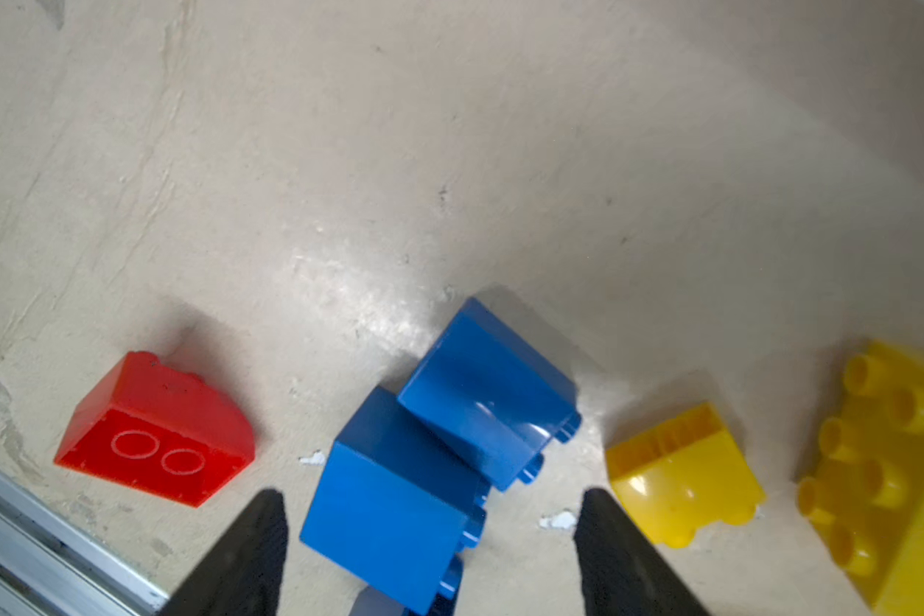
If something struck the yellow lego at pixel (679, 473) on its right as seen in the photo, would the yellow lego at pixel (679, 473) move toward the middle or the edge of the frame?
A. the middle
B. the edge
A
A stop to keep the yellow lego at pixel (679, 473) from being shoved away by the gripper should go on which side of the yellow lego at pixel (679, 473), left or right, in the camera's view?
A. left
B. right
B
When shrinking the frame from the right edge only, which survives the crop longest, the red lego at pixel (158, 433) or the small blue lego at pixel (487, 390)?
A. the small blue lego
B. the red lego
B
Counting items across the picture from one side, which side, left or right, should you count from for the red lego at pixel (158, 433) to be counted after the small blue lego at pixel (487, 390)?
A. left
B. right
B
